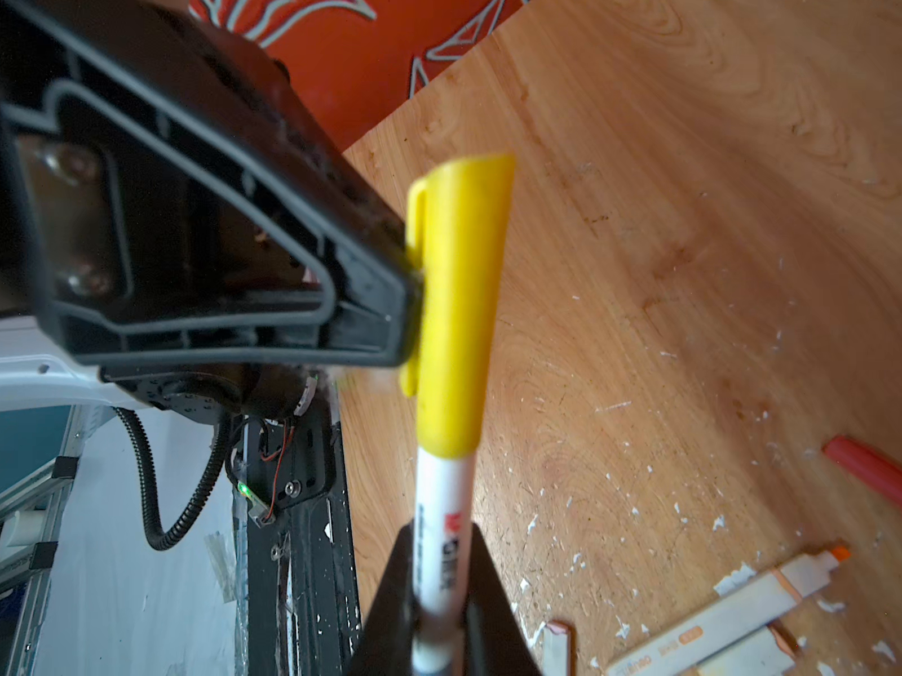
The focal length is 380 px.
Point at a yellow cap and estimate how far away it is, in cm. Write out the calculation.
Pixel: (460, 200)
Endpoints: (431, 453), (463, 159)
Apparent size = √((463 - 431)² + (453 - 159)²) = 296 px
Physical size ≈ 4.0 cm
Depth = focal length × physical size / apparent size = 380 × 4.0 / 296 = 5.1 cm
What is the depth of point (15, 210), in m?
0.070
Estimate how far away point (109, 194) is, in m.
0.070
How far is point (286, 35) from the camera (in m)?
0.410
